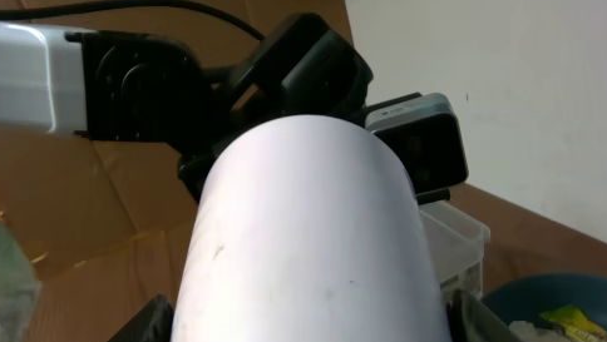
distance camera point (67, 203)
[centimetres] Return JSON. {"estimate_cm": 83.8}
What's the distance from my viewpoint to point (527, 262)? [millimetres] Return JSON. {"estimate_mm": 529}
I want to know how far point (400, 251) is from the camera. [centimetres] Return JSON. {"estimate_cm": 8.7}
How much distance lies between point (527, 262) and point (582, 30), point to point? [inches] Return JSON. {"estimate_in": 11.4}
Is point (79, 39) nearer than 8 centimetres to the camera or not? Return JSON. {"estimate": false}
